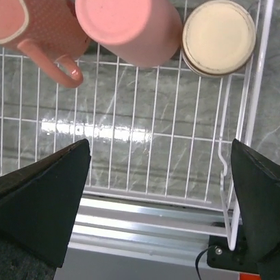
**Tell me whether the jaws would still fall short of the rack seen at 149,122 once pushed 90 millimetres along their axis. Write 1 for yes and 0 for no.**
1

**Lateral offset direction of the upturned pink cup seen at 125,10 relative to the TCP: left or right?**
Left

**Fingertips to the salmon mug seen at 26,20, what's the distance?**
Around 18.0 centimetres

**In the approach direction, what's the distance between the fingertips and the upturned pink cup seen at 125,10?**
Around 10.4 centimetres

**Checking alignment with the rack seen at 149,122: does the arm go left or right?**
Left

